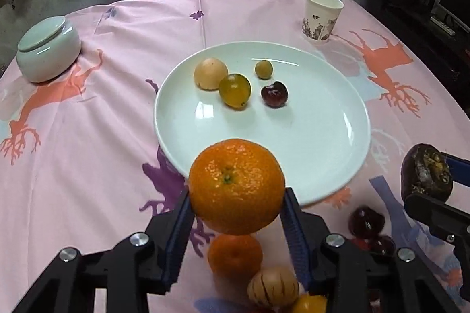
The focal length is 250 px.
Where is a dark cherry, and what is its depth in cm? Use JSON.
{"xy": [274, 94], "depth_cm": 29.8}
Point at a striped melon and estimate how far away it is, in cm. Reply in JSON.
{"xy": [272, 285], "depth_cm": 15.5}
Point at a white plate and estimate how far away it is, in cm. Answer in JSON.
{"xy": [316, 152], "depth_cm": 27.1}
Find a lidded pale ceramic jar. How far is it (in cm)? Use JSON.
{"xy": [48, 48], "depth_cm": 31.4}
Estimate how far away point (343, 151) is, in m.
0.265
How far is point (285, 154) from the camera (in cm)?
26.9
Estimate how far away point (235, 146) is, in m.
0.111
